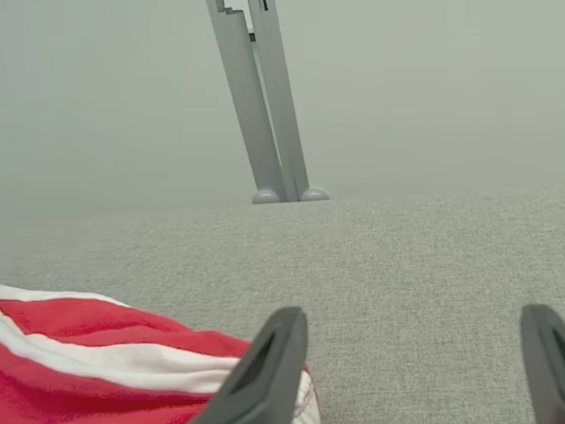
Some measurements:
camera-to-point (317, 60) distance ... 68.4 centimetres
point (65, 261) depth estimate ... 42.2 centimetres
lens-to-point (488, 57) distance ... 63.9 centimetres
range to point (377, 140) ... 71.6 centimetres
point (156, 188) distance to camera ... 82.1 centimetres
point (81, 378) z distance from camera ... 23.5 centimetres
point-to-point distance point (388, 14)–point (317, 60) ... 10.1 centimetres
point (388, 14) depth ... 64.1 centimetres
